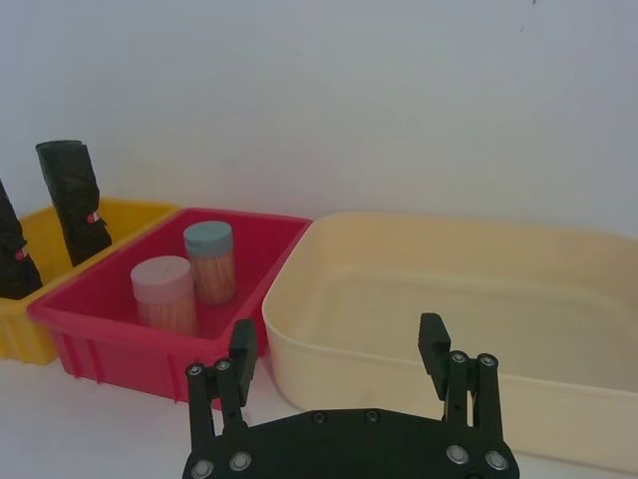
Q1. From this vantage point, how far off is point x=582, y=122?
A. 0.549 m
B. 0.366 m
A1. B

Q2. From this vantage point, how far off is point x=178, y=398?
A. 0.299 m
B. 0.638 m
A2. A

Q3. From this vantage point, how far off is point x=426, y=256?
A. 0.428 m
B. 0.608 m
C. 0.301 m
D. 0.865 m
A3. A

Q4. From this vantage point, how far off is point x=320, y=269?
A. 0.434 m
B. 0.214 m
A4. A

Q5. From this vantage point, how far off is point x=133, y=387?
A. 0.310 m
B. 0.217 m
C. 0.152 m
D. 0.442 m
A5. A

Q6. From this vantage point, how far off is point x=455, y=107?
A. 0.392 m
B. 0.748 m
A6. A

